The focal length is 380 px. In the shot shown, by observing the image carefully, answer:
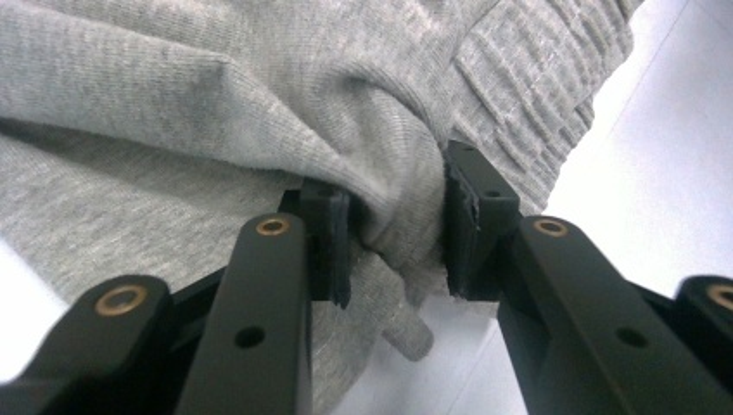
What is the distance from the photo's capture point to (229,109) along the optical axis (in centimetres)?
8.7

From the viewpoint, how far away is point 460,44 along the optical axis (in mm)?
100

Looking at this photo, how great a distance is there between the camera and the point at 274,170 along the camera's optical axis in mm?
98

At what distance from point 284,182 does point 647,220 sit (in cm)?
13.4

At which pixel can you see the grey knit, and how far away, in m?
(407, 197), 0.089 m

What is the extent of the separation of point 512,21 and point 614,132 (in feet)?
0.24

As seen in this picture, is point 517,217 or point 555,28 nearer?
point 517,217

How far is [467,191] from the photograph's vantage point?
0.268 feet

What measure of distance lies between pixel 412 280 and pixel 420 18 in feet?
0.23

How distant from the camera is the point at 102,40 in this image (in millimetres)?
82

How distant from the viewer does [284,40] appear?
93 millimetres

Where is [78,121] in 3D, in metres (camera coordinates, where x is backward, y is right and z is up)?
(-0.089, -0.068, 0.020)

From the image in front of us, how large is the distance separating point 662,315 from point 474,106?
6.5 cm

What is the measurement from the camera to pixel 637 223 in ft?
0.45

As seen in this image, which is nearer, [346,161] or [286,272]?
[286,272]

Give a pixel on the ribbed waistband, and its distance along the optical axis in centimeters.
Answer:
(538, 104), 10.8 centimeters

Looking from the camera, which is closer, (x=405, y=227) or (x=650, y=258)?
(x=405, y=227)

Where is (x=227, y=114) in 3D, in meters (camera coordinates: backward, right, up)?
(-0.088, -0.032, 0.022)

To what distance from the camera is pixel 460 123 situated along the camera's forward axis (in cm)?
10.2
